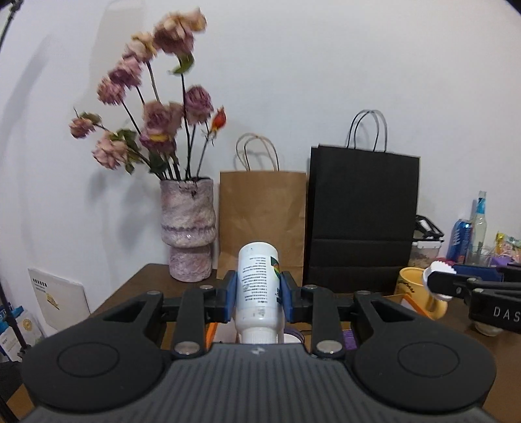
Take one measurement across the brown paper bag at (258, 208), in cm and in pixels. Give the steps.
True span: about 20.7 cm
Opposite edges: (219, 207), (305, 210)
Span in the image = sqrt((305 - 219)^2 + (210 - 207)^2) = 86 px
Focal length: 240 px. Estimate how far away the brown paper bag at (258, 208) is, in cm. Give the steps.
Distance from the camera = focal length * true span / span in the image = 240 * 20.7 / 86 = 57.8 cm
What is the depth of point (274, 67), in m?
0.541
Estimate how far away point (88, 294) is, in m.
0.733
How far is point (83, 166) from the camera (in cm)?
62.8
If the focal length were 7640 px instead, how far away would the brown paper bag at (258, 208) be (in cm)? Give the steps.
Distance from the camera = focal length * true span / span in the image = 7640 * 20.7 / 86 = 1838.9 cm
